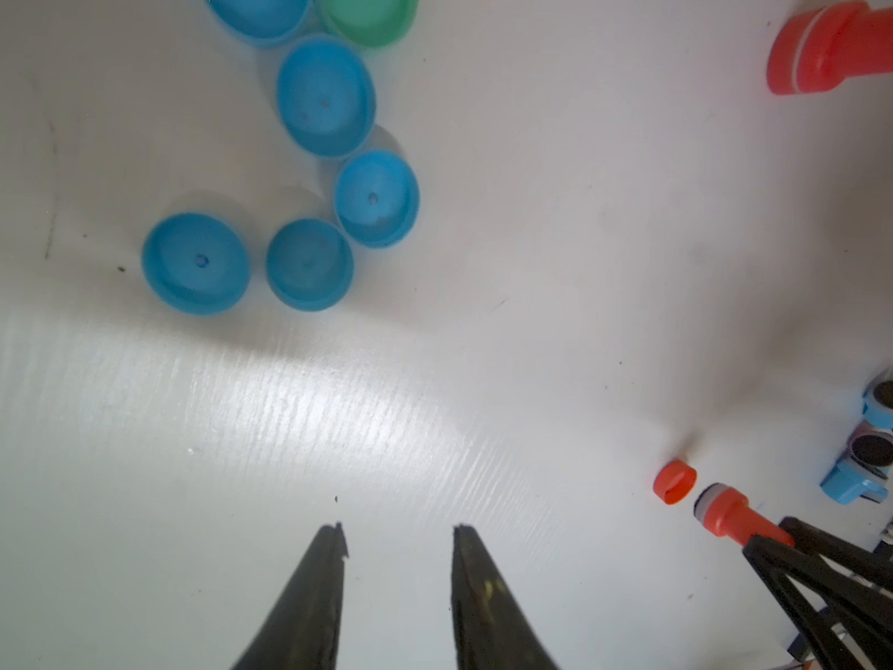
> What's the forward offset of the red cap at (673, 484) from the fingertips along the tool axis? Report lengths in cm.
10.0cm or so.
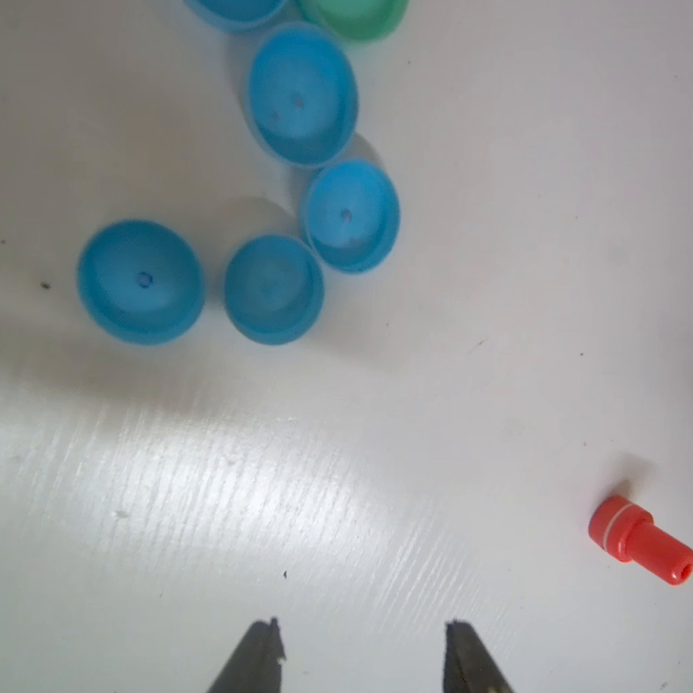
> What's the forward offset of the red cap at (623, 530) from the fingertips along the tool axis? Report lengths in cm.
9.9cm or so.
